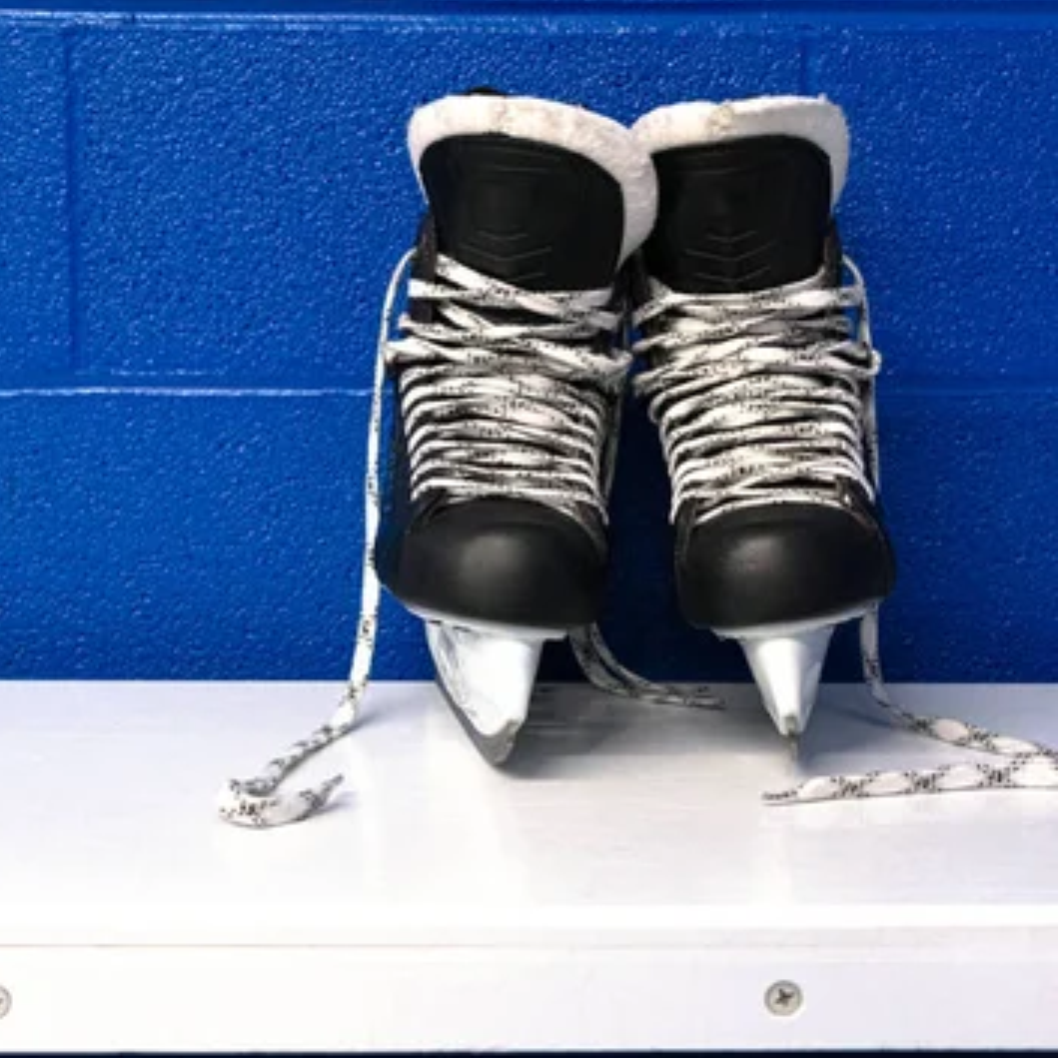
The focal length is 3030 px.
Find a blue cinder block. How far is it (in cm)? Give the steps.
Pixel: (310, 172)
Opposite edges: (82, 262), (789, 40)
Size in the image = √((789 − 82)² + (262 − 40)²) = 741 px
Real size ≈ 40.9 cm
Depth = focal length × real size ÷ size in the image = 3030 × 40.9 ÷ 741 = 167.2 cm
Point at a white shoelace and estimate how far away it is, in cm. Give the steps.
Pixel: (472, 445)
Opposite edges: (310, 816), (555, 295)
Size in the image = √((555 − 310)² + (816 − 295)²) = 576 px
Real size ≈ 27.5 cm
Depth = focal length × real size ÷ size in the image = 3030 × 27.5 ÷ 576 = 144.7 cm
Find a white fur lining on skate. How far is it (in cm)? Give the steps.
Pixel: (549, 130)
Opposite edges: (427, 103), (654, 181)
Size in the image = √((654 − 427)² + (181 − 103)²) = 240 px
Real size ≈ 11.2 cm
Depth = focal length × real size ÷ size in the image = 3030 × 11.2 ÷ 240 = 141.4 cm
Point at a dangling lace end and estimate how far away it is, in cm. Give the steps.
Pixel: (633, 681)
Opposite edges: (570, 645), (720, 711)
Size in the image = √((720 − 570)² + (711 − 645)²) = 164 px
Real size ≈ 8.5 cm
Depth = focal length × real size ÷ size in the image = 3030 × 8.5 ÷ 164 = 157.0 cm
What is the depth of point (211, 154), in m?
1.671
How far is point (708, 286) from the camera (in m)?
1.460
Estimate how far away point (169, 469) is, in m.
1.681
